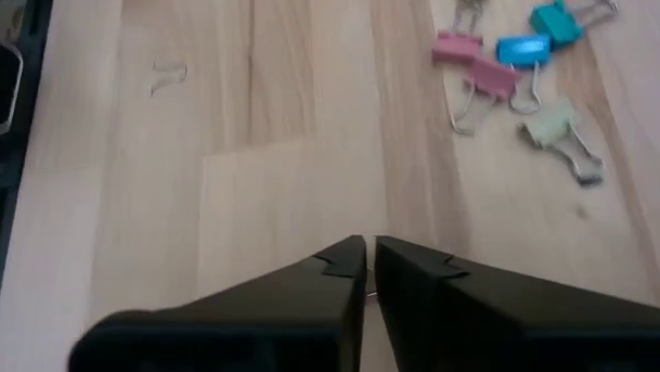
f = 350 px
[INFO] the surface at (312, 218) camera depth (mm): 109
[INFO] depth of the surface at (622, 26) (mm): 101
[INFO] sensor-to-surface at (49, 203) distance (mm): 131
[INFO] the surface at (274, 89) distance from the surface at (622, 26) (mm): 108
[INFO] the surface at (274, 89) z distance from camera (mm): 122
[INFO] camera depth of the surface at (400, 31) (mm): 115
